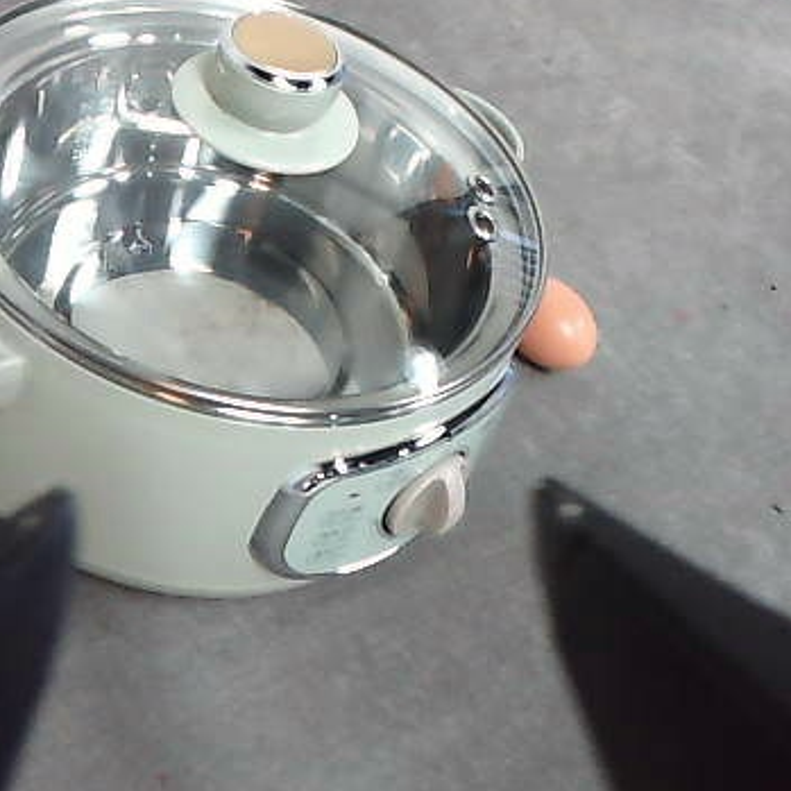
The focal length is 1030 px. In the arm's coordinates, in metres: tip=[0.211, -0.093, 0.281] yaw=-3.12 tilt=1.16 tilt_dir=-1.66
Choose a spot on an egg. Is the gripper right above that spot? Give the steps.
Egg: at (563, 332)
Spot straight below the gripper: below the picture
Offset right in the picture ≈ 0.200 m
Offset up in the picture ≈ 0.301 m
Picture right, in the arm's axes = (cos(yaw), sin(yaw)) = (cos(-3.12), sin(-3.12)) = (-1.000, -0.022)
Picture up, in the arm's axes = (-sin(yaw), cos(yaw)) = (0.022, -1.000)
Move = offset right × picture right + offset up × picture up = 0.200 × (-1.000, -0.022) + 0.301 × (0.022, -1.000) = (-0.193, -0.305) m
Target = tip + move = (0.211, -0.093) + (-0.193, -0.305) = (0.018, -0.398) m
Distance to move = √((-0.193)² + (-0.305)²) = 0.361 m
Lined up (within 0.02 m)? 0.361 ≥ 0.02, so no
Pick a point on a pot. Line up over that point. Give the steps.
Pot: at (220, 252)
Spot straight below the gripper: below the picture
Offset right in the picture ≈ 0.014 m
Offset up in the picture ≈ 0.300 m
Picture right, in the arm's axes = (cos(yaw), sin(yaw)) = (cos(-3.12), sin(-3.12)) = (-1.000, -0.022)
Picture up, in the arm's axes = (-sin(yaw), cos(yaw)) = (0.022, -1.000)
Move = offset right × picture right + offset up × picture up = 0.014 × (-1.000, -0.022) + 0.300 × (0.022, -1.000) = (-0.007, -0.300) m
Target = tip + move = (0.211, -0.093) + (-0.007, -0.300) = (0.204, -0.393) m
Distance to move = √((-0.007)² + (-0.300)²) = 0.300 m
Lined up to begin with (within 0.02 m)? 0.300 ≥ 0.02, so no
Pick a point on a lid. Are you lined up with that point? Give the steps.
Lid: at (209, 189)
Spot straight below the gripper: below the picture
Offset right in the picture ≈ 0.003 m
Offset up in the picture ≈ 0.304 m
Picture right, in the arm's axes = (cos(yaw), sin(yaw)) = (cos(-3.12), sin(-3.12)) = (-1.000, -0.022)
Picture up, in the arm's axes = (-sin(yaw), cos(yaw)) = (0.022, -1.000)
Move = offset right × picture right + offset up × picture up = 0.003 × (-1.000, -0.022) + 0.304 × (0.022, -1.000) = (0.004, -0.304) m
Target = tip + move = (0.211, -0.093) + (0.004, -0.304) = (0.215, -0.397) m
Distance to move = √(0.004² + (-0.304)²) = 0.304 m
Lined up (within 0.02 m)? 0.304 ≥ 0.02, so no
